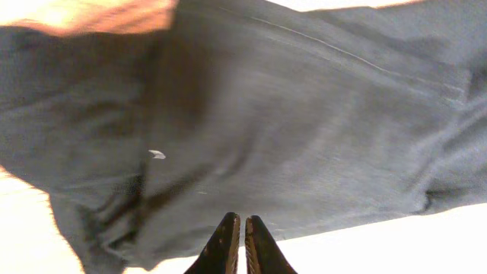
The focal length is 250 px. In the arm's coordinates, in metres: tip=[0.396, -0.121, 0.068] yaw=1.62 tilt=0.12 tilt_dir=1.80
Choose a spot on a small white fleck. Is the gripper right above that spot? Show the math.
Small white fleck: pixel (157, 154)
Spot straight below the gripper: (232, 160)
Offset right in the image ≈ -0.041 m
Offset up in the image ≈ 0.005 m
Image right, in the arm's axes = (cos(yaw), sin(yaw)) = (cos(1.62), sin(1.62)) = (-0.049, 0.999)
Image up, in the arm's axes = (-sin(yaw), cos(yaw)) = (-0.999, -0.049)
Move = offset right × image right + offset up × image up = -0.041 × (-0.049, 0.999) + 0.005 × (-0.999, -0.049) = (-0.003, -0.041) m
New position = tip + move = (0.396, -0.121) + (-0.003, -0.041) = (0.393, -0.162) m
Distance to move = √((-0.003)² + (-0.041)²) = 0.041 m
Lined up (within 0.02 m)? 0.041 ≥ 0.02, so no
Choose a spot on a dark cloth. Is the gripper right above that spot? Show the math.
Dark cloth: pixel (289, 114)
Spot straight below the gripper: (232, 160)
Offset right in the image ≈ 0.033 m
Offset up in the image ≈ 0.023 m
Image right, in the arm's axes = (cos(yaw), sin(yaw)) = (cos(1.62), sin(1.62)) = (-0.049, 0.999)
Image up, in the arm's axes = (-sin(yaw), cos(yaw)) = (-0.999, -0.049)
Move = offset right × image right + offset up × image up = 0.033 × (-0.049, 0.999) + 0.023 × (-0.999, -0.049) = (-0.025, 0.032) m
New position = tip + move = (0.396, -0.121) + (-0.025, 0.032) = (0.371, -0.089) m
Distance to move = √((-0.025)² + 0.032²) = 0.041 m
Lined up (within 0.02 m)? 0.041 ≥ 0.02, so no
